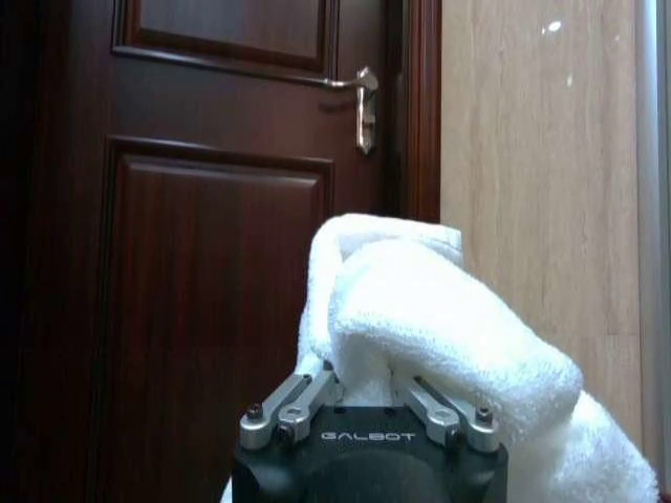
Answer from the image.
the spot at pixel (232, 356) → the towel @ (440, 346) length (cm): 60
the spot at pixel (98, 80) → the spot at pixel (605, 270) length (cm): 110
the spot at pixel (153, 363) → the spot at pixel (197, 112) length (cm): 38
the spot at pixel (106, 161) → the spot at pixel (528, 462) length (cm): 76
